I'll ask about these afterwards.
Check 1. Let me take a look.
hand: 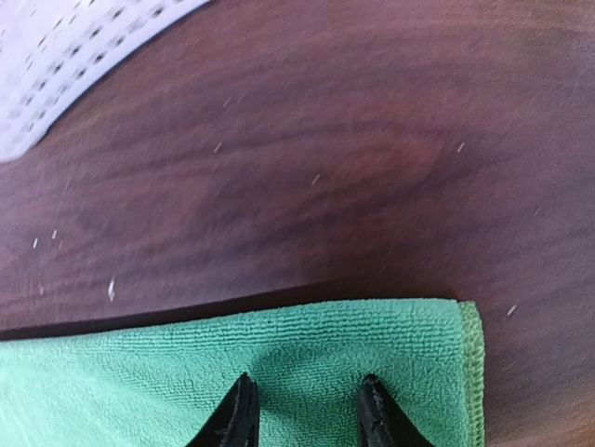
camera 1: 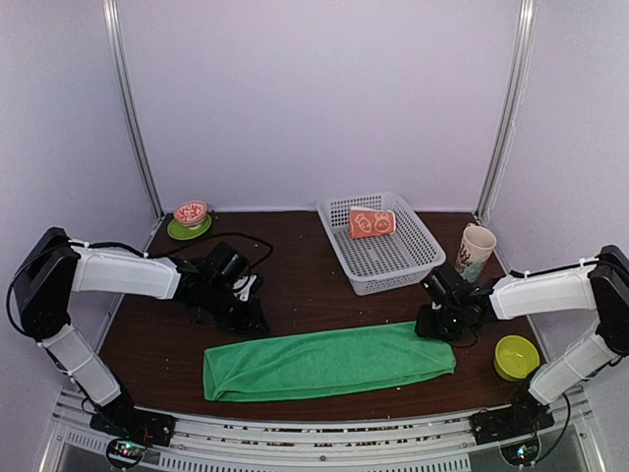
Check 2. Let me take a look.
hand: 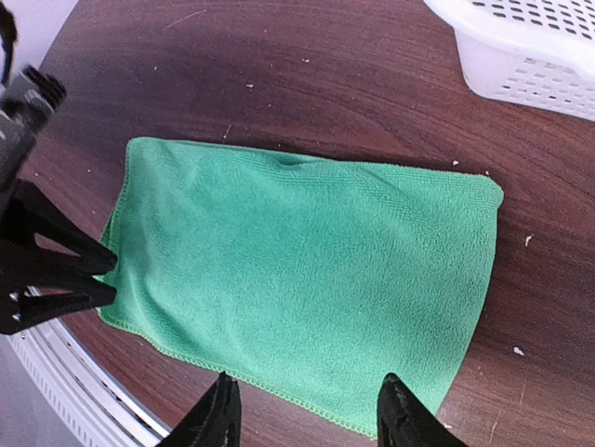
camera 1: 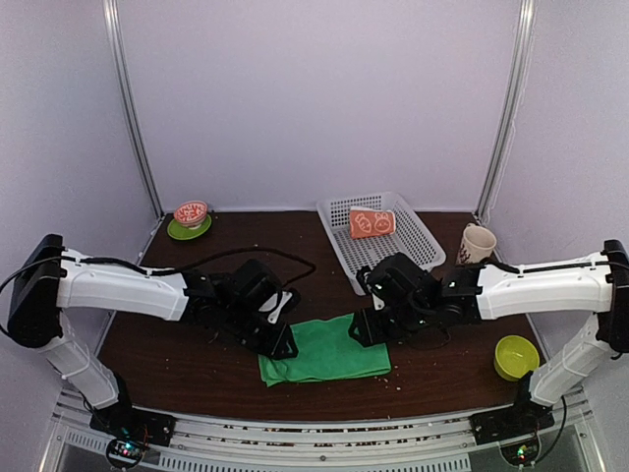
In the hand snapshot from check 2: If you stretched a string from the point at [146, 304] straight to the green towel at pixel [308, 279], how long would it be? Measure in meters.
0.121 m.
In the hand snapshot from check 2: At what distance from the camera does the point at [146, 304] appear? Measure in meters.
0.204 m.
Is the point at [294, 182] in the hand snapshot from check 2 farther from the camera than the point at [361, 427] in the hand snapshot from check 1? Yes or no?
Yes.
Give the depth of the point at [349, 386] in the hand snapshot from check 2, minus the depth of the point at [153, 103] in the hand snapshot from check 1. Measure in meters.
0.057 m.
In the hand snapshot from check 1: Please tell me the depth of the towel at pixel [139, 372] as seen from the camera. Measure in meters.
0.106 m.
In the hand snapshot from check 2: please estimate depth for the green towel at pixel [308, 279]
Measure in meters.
0.181 m.
